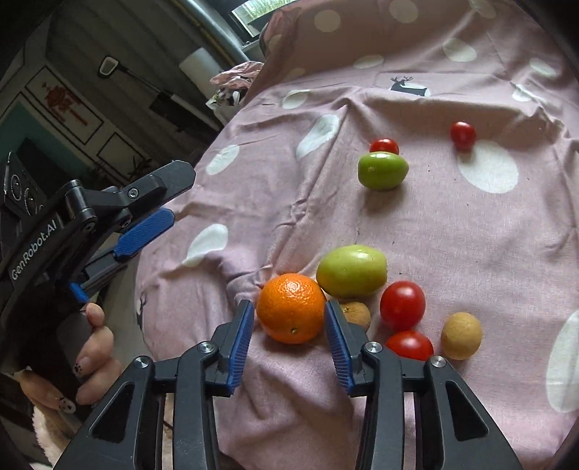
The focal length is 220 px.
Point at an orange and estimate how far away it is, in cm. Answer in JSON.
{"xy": [290, 304], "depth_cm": 12.3}
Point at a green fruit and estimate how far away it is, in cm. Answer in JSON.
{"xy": [353, 271], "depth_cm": 12.6}
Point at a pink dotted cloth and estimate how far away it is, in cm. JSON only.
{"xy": [384, 75], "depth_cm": 26.3}
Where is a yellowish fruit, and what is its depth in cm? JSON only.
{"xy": [461, 337], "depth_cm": 8.3}
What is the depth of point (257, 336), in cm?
14.2
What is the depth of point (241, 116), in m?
0.410
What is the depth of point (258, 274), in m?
0.155
